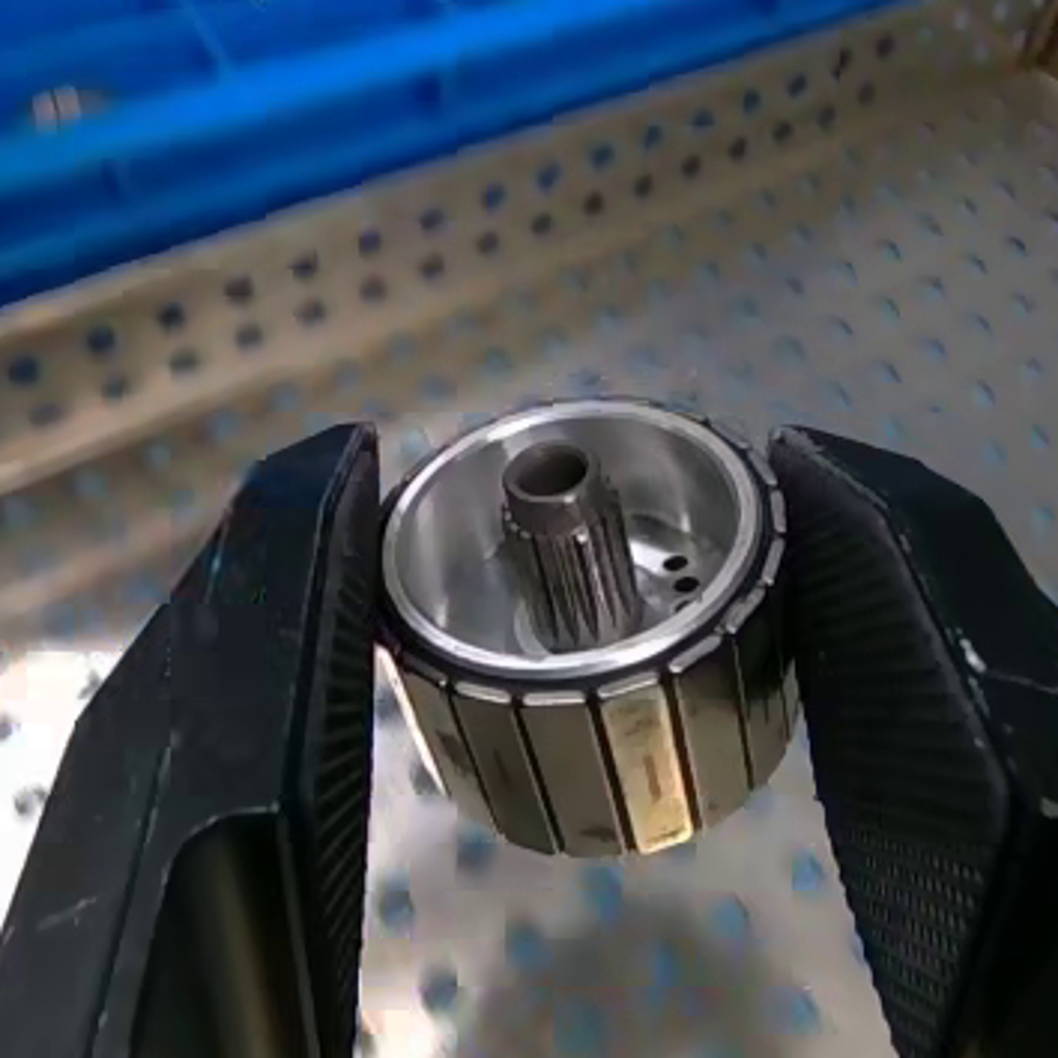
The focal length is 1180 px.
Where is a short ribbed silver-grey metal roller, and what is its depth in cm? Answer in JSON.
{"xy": [587, 647], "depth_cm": 8.8}
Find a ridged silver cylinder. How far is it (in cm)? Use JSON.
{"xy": [566, 542], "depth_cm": 8.5}
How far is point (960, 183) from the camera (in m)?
0.300
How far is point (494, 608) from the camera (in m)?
0.092
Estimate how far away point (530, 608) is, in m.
0.089
